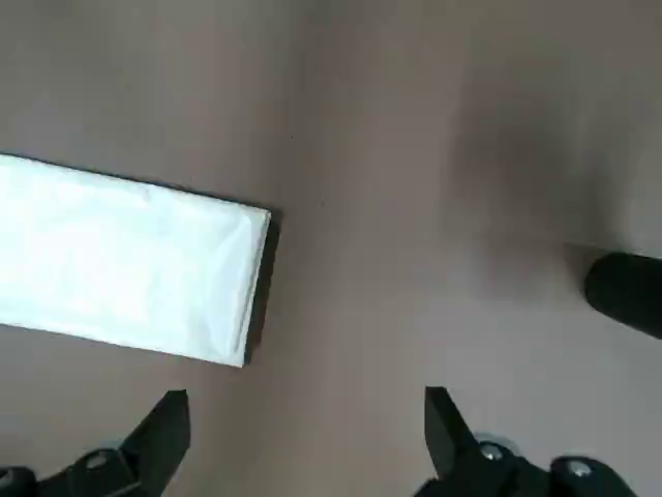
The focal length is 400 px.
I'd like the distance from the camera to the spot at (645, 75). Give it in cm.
55.9
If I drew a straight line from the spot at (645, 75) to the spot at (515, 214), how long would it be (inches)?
10.3
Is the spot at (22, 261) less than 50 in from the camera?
yes
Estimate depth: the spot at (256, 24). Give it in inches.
21.4
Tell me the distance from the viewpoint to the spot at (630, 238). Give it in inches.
23.2
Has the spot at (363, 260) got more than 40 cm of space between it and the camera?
yes
